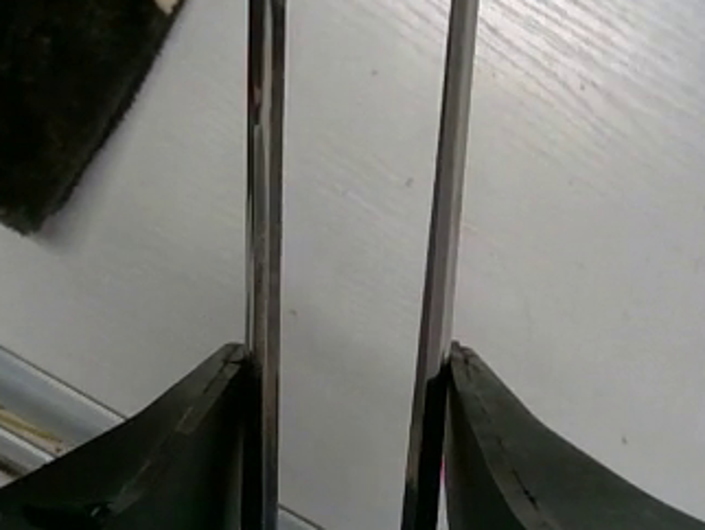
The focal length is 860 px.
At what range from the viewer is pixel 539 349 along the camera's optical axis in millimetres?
327

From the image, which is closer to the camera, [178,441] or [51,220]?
[178,441]

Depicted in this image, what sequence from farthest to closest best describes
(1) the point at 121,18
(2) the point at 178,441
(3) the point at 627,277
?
1. (3) the point at 627,277
2. (1) the point at 121,18
3. (2) the point at 178,441

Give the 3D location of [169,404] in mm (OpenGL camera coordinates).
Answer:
(-24, -18, -112)

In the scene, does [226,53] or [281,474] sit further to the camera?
[281,474]

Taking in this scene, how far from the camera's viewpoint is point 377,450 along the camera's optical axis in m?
0.34

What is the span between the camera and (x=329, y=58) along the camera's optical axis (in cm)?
31.2

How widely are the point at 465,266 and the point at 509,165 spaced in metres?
0.04

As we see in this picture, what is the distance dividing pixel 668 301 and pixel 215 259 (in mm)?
173

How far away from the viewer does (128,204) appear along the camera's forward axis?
32.3 cm

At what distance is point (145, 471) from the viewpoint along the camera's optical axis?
3.48 inches

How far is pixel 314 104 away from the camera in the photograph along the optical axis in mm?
315

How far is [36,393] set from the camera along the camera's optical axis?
33.9 centimetres

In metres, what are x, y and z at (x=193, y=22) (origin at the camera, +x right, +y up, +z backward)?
(-0.057, 0.087, -0.312)

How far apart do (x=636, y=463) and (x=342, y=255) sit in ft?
0.47

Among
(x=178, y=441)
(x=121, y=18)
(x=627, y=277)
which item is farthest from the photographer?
(x=627, y=277)

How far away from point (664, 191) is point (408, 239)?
9.7cm

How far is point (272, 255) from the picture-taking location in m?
0.32

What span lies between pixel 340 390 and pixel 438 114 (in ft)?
0.36

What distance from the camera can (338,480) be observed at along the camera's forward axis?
33.8 centimetres

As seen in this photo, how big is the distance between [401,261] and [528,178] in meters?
0.06

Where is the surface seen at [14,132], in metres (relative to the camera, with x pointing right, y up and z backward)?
(-0.114, 0.045, -0.293)

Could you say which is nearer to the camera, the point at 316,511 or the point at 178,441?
the point at 178,441
